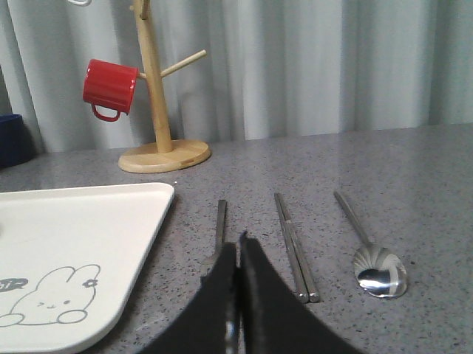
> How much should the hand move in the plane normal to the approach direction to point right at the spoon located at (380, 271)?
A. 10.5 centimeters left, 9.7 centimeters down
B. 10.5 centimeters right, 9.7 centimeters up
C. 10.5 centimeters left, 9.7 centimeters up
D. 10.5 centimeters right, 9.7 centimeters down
D
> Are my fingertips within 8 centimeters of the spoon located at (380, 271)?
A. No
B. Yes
A
